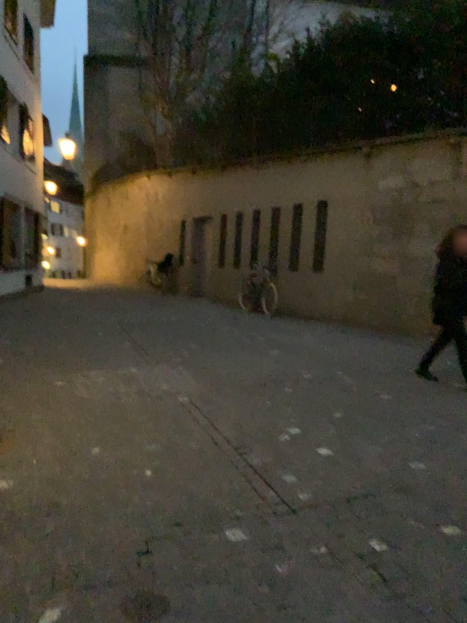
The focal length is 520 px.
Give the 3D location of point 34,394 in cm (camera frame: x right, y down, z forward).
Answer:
(-180, 81, 471)

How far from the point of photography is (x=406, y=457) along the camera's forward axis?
3535 mm

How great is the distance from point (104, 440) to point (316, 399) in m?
2.00

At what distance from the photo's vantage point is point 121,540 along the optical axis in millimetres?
2443

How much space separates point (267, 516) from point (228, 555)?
43cm

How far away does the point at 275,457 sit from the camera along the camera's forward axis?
351 centimetres

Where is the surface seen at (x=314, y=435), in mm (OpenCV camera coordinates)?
(612, 986, 3912)

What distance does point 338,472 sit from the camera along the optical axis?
3.30 meters

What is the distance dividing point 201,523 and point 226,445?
1066 mm

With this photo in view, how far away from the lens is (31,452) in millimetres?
3428

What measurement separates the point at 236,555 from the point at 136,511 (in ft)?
2.08

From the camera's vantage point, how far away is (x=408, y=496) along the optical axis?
118 inches

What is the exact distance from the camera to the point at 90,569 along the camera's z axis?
2.20 metres

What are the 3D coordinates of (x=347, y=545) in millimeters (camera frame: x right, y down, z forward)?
(557, 1160, 2506)

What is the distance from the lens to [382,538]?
8.43 ft

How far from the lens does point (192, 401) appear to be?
15.3ft
